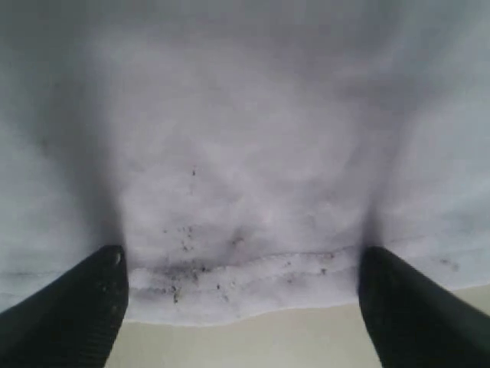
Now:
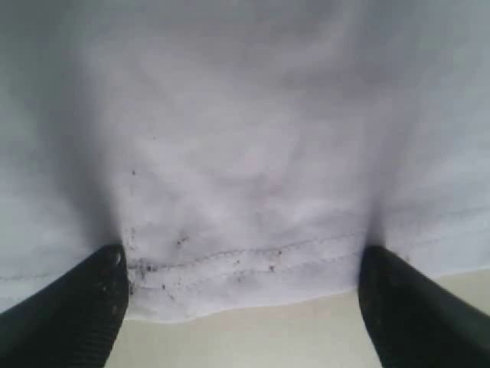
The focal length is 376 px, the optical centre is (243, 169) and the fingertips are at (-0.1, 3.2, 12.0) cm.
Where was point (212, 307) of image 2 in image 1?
[263, 308]
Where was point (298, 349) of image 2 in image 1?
[340, 351]
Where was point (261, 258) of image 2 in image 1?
[313, 261]
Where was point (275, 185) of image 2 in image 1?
[330, 190]
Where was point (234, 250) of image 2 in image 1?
[286, 252]
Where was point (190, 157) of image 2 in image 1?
[249, 159]
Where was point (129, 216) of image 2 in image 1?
[187, 215]
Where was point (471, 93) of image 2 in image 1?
out of view
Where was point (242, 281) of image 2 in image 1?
[292, 283]
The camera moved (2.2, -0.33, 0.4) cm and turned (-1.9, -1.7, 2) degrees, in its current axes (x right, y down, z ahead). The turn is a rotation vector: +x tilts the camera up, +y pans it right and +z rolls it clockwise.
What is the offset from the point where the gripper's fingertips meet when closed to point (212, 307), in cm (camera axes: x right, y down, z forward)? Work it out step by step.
Match in image 1: (263, 308)
Lens distortion: small
Without the rotation = (263, 308) rotated by (1.9, 1.7, -2) degrees = (278, 293)
Disparity in x = 278 - 212 = 66 px
Pixels from centre = 278 - 243 = 35 px
Depth = (focal length · move right - pixels from centre · move ahead) / disparity = (376 · 2.2 - 35 · 0.4) / 66 = (827.2 - 14) / 66 = 813.2 / 66 = 12.3 cm
Right of the camera = (x - centre x) · depth / focal length = (212 - 243) · 12.3 / 376 = -1.0 cm
Down from the camera = (y - centre y) · depth / focal length = (307 - 169) · 12.3 / 376 = 4.5 cm
Offset = (right, down, depth) - fingertips = (-1.0, 4.5, 12.3) - (-0.1, 3.2, 12.0) = (-0.9, 1.3, 0.3) cm
Between the fingers? maybe
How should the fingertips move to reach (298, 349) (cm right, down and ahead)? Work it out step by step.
Match in image 1: (340, 351)
Lens distortion: small
Without the rotation = (340, 351) rotated by (1.9, 1.7, -2) degrees = (356, 334)
Disparity in x = 356 - 298 = 58 px
Pixels from centre = 356 - 243 = 113 px
Depth = (focal length · move right - pixels from centre · move ahead) / disparity = (376 · 2.2 - 113 · 0.4) / 58 = (827.2 - 45.2) / 58 = 782 / 58 = 13.5 cm
Right of the camera = (x - centre x) · depth / focal length = (298 - 243) · 13.5 / 376 = 2.0 cm
Down from the camera = (y - centre y) · depth / focal length = (349 - 169) · 13.5 / 376 = 6.5 cm
Offset = (right, down, depth) - fingertips = (2.0, 6.5, 13.5) - (-0.1, 3.2, 12.0) = (2.1, 3.3, 1.5) cm
Between the fingers? no
